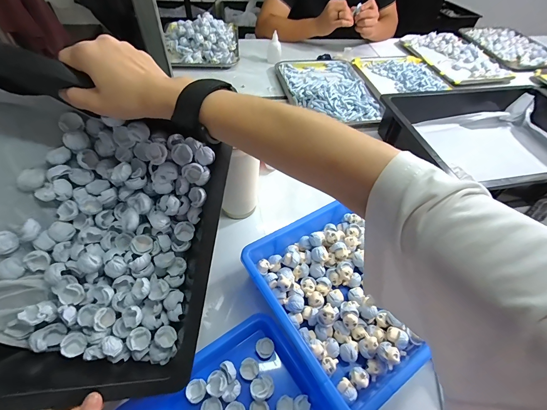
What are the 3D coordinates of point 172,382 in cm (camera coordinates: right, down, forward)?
(-10.8, 18.9, 29.3)

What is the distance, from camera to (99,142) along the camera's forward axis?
0.33 metres

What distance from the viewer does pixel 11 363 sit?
300 mm

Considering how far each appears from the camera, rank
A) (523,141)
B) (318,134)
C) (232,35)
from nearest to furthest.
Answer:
(318,134)
(523,141)
(232,35)

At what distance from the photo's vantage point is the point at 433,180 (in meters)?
0.17

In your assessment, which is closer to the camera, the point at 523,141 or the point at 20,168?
the point at 20,168

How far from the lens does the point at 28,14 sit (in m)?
1.10

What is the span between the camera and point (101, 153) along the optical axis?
0.34 meters

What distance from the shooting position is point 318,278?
427 mm

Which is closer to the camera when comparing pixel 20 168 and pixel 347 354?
pixel 20 168

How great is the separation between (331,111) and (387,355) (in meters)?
0.57

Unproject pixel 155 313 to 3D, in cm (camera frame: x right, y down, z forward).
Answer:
(-13.8, 12.7, 32.3)

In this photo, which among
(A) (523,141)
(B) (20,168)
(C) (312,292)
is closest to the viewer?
(B) (20,168)

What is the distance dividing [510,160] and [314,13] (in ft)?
2.71

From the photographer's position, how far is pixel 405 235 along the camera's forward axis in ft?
0.57

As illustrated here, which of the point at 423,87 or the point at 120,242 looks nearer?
the point at 120,242

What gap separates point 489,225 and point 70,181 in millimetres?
393

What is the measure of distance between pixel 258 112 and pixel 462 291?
175mm

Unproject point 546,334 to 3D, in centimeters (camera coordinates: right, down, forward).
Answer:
(12.7, 6.0, 12.8)

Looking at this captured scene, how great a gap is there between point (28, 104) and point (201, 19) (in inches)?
28.52

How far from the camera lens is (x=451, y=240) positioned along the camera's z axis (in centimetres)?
15.5

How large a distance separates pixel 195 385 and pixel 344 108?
0.68m

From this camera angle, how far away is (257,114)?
208 mm
